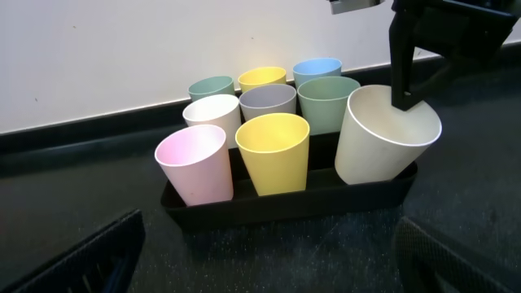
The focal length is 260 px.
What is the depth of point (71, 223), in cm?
33.3
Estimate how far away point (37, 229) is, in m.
0.335
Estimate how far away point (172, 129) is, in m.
0.489
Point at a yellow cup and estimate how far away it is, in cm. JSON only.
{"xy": [272, 137], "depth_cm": 29.9}
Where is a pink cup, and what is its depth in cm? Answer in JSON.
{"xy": [203, 171], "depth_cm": 25.6}
